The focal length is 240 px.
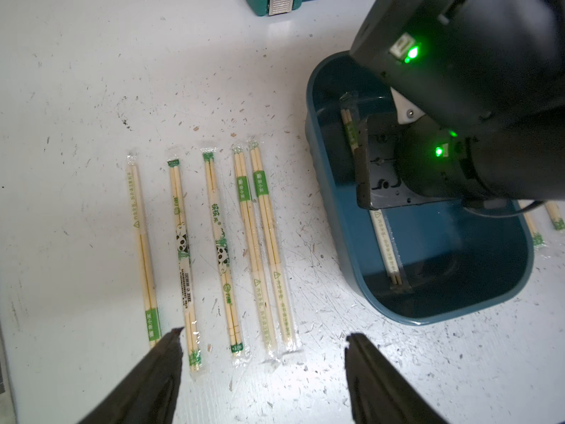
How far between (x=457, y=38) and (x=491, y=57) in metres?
0.013

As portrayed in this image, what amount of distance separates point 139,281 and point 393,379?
0.244 m

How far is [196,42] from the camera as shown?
0.299 meters

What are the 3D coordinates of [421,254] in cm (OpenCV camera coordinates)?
(15.1, 4.3, 27.2)

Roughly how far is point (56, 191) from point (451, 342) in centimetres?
44.9

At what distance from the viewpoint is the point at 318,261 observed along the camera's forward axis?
26.1cm

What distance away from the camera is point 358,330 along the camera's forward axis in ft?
0.824

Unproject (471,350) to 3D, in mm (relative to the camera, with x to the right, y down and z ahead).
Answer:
(195, 135, 261)

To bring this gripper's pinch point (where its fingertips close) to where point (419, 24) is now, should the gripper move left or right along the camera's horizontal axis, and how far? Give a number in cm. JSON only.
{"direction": "right", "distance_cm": 5.4}

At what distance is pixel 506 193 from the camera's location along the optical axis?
0.126 meters

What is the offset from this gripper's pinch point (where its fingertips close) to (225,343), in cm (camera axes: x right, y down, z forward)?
(-5.1, 7.3, 13.9)

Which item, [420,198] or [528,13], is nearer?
[528,13]

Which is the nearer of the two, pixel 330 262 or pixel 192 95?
pixel 330 262

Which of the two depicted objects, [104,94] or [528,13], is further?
[104,94]

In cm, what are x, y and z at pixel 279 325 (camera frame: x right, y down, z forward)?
(-0.4, 10.8, 24.2)

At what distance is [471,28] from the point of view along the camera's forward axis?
0.271 feet

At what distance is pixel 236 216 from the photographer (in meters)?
0.260

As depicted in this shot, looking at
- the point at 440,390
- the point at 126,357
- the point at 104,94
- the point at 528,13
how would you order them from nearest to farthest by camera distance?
the point at 528,13 < the point at 126,357 < the point at 440,390 < the point at 104,94

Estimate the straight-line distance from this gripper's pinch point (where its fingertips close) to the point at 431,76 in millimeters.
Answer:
119

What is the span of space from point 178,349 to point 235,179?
0.652ft

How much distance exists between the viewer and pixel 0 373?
0.200 m

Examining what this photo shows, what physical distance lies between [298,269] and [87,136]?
28.1 cm

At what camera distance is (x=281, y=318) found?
24.1 cm

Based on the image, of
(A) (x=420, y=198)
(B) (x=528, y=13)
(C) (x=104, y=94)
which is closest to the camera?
(B) (x=528, y=13)

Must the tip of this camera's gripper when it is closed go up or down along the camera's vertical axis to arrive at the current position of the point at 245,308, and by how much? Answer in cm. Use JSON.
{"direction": "down", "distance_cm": 4.3}

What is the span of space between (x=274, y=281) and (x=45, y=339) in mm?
230

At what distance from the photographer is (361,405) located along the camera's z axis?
0.086 metres
